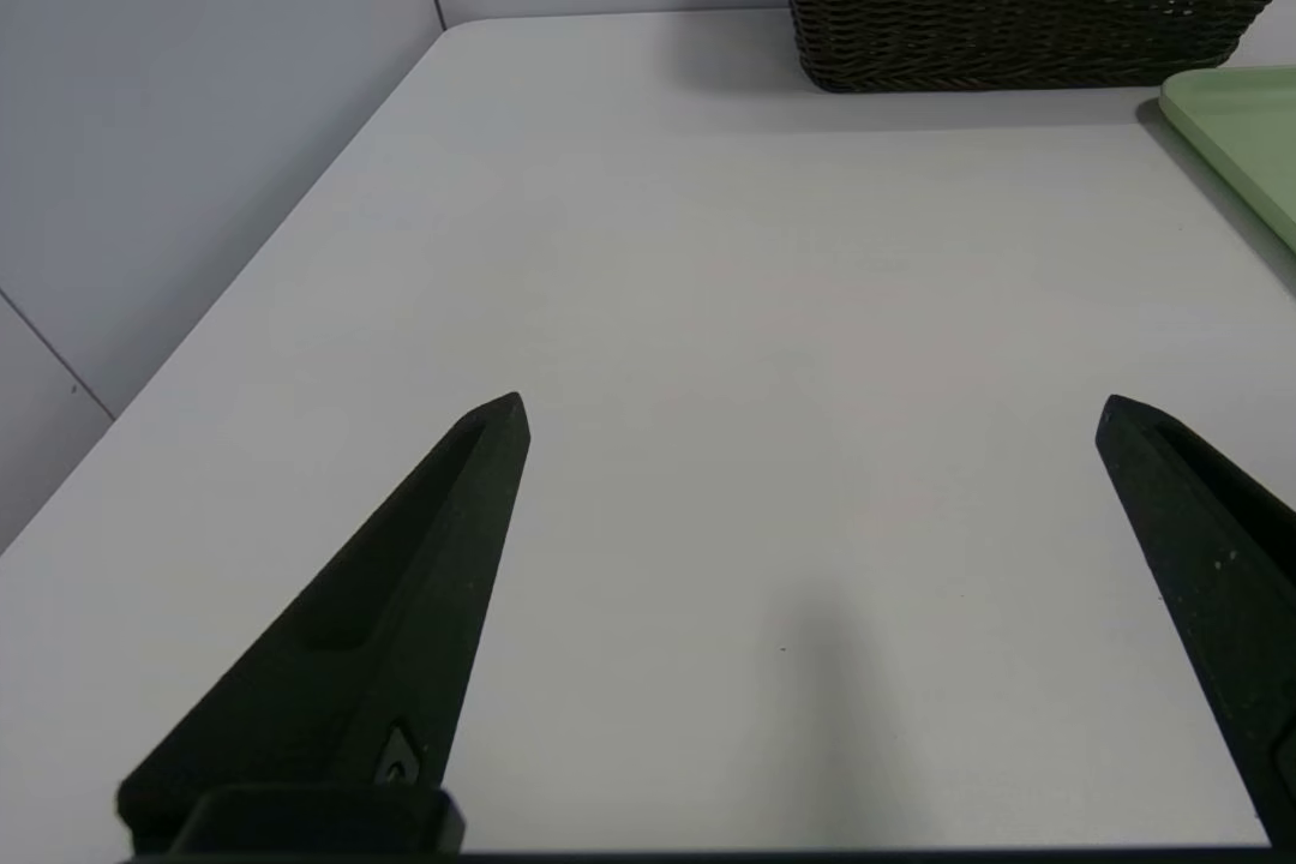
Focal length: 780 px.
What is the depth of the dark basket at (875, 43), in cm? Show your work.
Actual span: about 23.7 cm
Opposite edges: (798, 46), (1235, 46)
Apparent span = 1235 - 798 = 437 px
Depth = focal length * actual span / apparent span = 780 * 23.7 / 437 = 42.3 cm
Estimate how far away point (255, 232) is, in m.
0.37
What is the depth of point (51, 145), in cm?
26.8
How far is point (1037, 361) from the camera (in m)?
0.27
